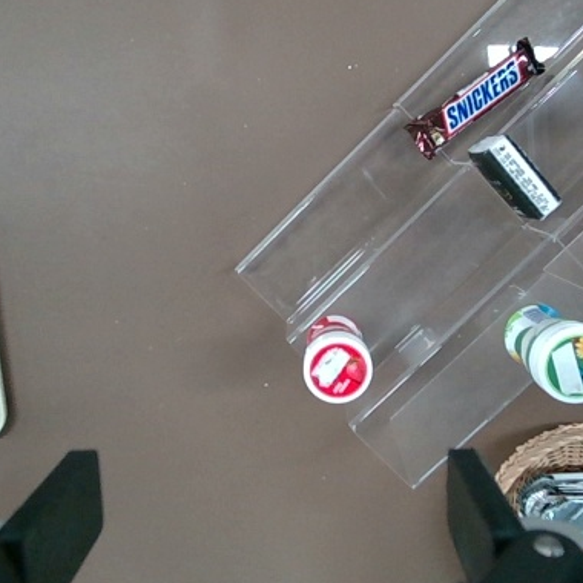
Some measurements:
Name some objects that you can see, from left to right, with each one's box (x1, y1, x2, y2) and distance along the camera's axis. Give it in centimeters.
white plastic cup: [302, 316, 373, 403]; 43.1 cm
chocolate candy bar: [407, 38, 545, 160]; 53.0 cm
chocolate candy bar: [469, 135, 562, 219]; 45.9 cm

